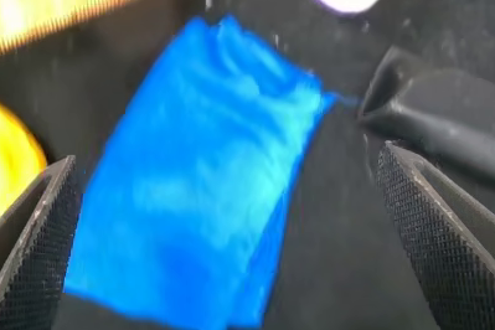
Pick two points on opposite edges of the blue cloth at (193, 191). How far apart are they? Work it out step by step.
Real size ≈ 18.6 cm
Edge pixels: (153, 319), (245, 32)
Apparent size = √((245 − 153)² + (319 − 32)²) = 301 px
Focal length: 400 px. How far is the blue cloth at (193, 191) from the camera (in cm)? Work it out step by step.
Distance from the camera = focal length × real size ÷ apparent size = 400 × 18.6 ÷ 301 = 24.7 cm
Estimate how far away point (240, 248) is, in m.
0.244
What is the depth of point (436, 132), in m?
0.269
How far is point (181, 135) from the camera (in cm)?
24.4
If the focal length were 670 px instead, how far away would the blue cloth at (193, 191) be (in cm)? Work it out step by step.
Distance from the camera = focal length × real size ÷ apparent size = 670 × 18.6 ÷ 301 = 41.4 cm
